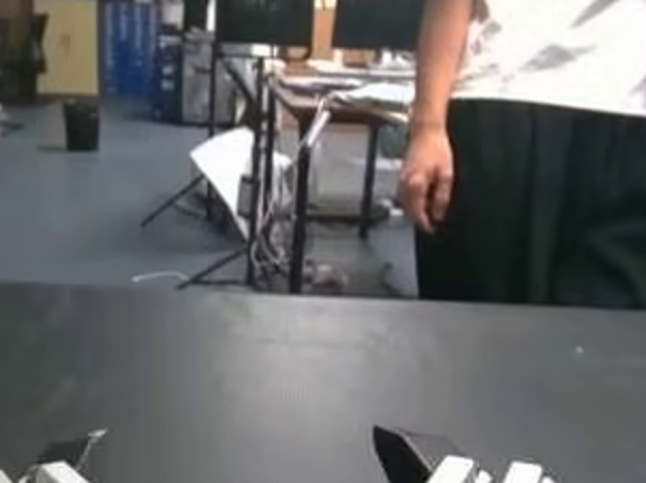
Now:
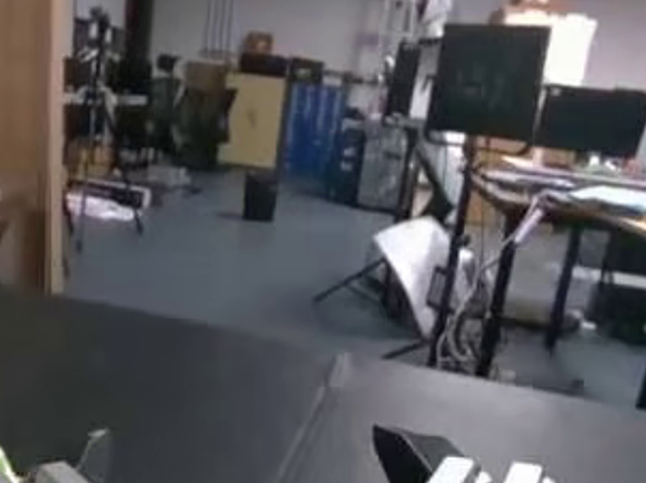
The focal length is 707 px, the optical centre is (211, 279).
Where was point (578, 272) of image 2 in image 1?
[382, 164]
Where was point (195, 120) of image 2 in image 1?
[5, 52]
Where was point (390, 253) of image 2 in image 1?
[205, 168]
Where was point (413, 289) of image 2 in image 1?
[232, 200]
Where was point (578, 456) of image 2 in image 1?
[256, 348]
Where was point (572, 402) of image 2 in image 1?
[269, 299]
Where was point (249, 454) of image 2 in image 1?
out of view
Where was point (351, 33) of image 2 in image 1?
out of view
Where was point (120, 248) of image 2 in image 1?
out of view
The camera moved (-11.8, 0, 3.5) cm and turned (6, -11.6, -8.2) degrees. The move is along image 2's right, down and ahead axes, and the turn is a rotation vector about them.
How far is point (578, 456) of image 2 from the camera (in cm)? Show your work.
Same point in image 1: (256, 348)
Lens distortion: small
With the camera's turn undone = (256, 348) rotated by (-6, 11.6, 8.2) degrees = (389, 444)
Disparity in x = 389 - 578 = -189 px
Pixels from centre = 389 - 211 = 178 px
Depth = (focal length * move right - pixels from centre * move ahead) / disparity = (707 * (-11.8) - 178 * 3.5) / (-189) = (-8342.6 - 623) / (-189) = -8965.6 / (-189) = 47.4 cm
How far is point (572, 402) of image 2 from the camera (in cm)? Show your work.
Same point in image 1: (269, 299)
Lens distortion: small
With the camera's turn undone = (269, 299) rotated by (-6, 11.6, 8.2) degrees = (409, 395)
Disparity in x = 409 - 572 = -163 px
Pixels from centre = 409 - 211 = 198 px
Depth = (focal length * move right - pixels from centre * move ahead) / disparity = (707 * (-11.8) - 198 * 3.5) / (-163) = (-8342.6 - 693) / (-163) = -9035.6 / (-163) = 55.4 cm
